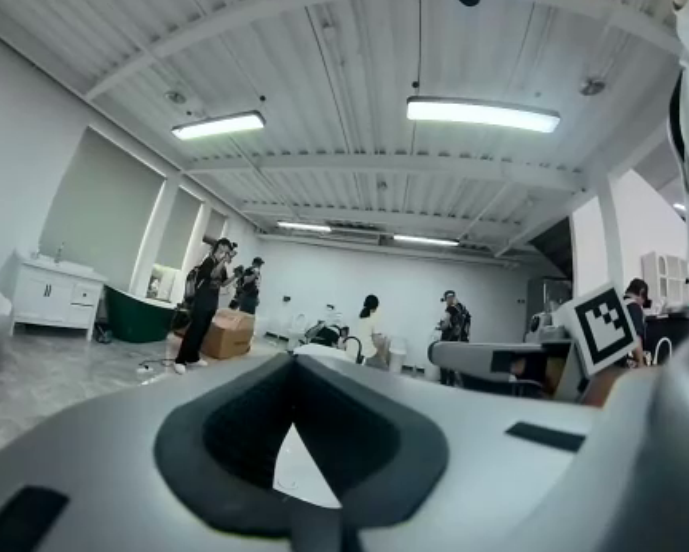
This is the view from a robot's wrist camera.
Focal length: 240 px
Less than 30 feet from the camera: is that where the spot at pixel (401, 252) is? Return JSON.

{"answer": true}

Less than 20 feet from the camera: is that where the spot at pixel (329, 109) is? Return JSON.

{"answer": true}

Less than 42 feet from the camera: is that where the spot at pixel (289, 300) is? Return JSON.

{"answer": true}

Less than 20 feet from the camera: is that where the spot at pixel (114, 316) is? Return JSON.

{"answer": true}

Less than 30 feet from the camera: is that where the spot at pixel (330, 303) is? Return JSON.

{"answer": true}

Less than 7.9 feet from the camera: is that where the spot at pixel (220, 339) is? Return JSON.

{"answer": false}

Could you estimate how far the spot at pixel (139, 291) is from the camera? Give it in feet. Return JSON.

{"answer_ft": 9.4}

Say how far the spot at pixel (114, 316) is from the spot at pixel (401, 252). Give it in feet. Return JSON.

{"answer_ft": 16.3}

